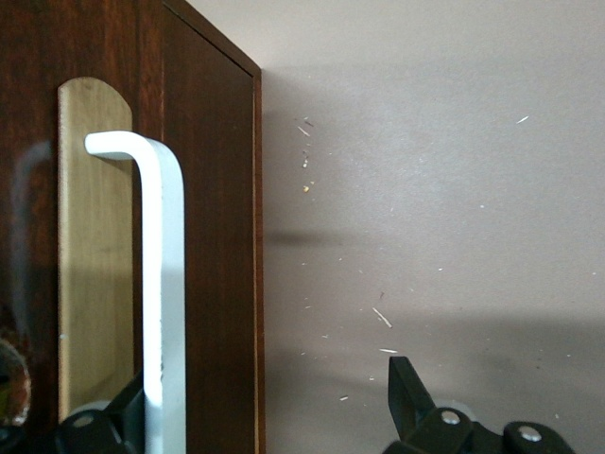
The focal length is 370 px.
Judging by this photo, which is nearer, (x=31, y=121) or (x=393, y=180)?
(x=31, y=121)

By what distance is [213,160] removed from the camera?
0.718ft

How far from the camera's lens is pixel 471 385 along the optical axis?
22.7 cm

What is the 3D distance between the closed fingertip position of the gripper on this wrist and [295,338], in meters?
0.106

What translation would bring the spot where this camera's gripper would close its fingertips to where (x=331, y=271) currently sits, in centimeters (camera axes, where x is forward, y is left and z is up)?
(9.5, -2.9, 3.3)

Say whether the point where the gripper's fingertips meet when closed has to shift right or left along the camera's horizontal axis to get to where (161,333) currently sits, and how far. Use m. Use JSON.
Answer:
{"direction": "left", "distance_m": 0.037}

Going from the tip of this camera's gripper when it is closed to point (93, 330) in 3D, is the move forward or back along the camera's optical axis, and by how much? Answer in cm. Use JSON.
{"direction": "back", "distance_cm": 3.0}

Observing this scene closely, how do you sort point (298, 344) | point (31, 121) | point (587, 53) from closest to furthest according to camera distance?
point (31, 121) → point (587, 53) → point (298, 344)

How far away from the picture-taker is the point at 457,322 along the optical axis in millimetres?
230

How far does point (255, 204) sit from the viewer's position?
268 mm

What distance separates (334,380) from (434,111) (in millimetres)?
195

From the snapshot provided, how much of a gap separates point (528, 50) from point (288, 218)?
0.601 feet

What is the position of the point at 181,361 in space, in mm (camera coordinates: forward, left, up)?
(128, 44, -46)

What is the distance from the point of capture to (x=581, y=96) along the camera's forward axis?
20.6 cm

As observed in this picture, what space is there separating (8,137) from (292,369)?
22.1 cm

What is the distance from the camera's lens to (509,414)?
0.220 metres

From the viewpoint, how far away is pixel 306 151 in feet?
0.871

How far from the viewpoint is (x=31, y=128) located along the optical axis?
0.120 meters

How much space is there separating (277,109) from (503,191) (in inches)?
6.49

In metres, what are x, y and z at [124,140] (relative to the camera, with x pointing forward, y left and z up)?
(0.127, 0.063, 0.032)

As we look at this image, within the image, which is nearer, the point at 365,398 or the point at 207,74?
the point at 207,74

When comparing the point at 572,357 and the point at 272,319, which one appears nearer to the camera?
the point at 572,357

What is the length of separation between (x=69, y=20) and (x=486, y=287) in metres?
0.245

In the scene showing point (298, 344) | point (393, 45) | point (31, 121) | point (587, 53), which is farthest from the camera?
point (298, 344)

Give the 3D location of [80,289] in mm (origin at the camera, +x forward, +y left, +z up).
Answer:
(130, 81, -21)

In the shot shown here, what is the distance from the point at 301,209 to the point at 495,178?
0.129 meters

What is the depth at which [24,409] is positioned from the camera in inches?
4.53
